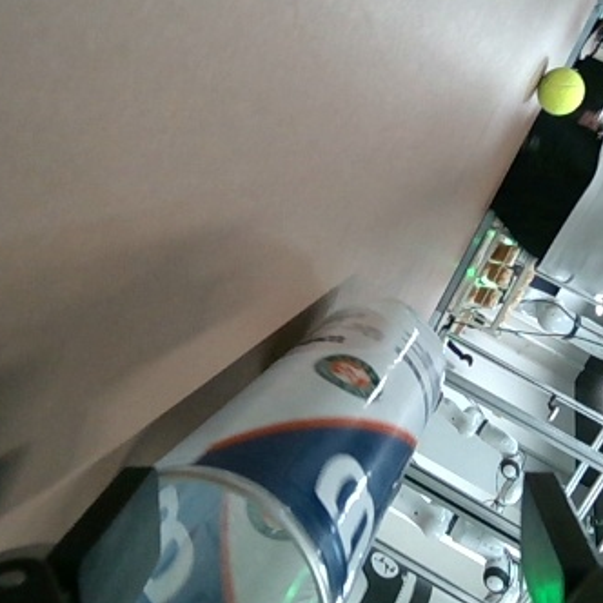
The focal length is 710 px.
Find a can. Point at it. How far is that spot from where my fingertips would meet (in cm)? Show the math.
Where the fingertips would meet: at (341, 519), depth ≈ 16.4 cm
Can: at (273, 513), depth ≈ 17.5 cm
Ahead = object depth − fingertip depth = 17.5 − 16.4 = 1.1 cm
Right of the fingertips ≈ -1.8 cm
Down from the fingertips ≈ 0.3 cm
Distance = √(ahead² + right² + down²) = √(1.1² + (-1.8)² + 0.3²) = 2.1 cm
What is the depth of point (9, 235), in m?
0.104
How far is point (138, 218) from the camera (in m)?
0.137
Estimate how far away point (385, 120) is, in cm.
28.9
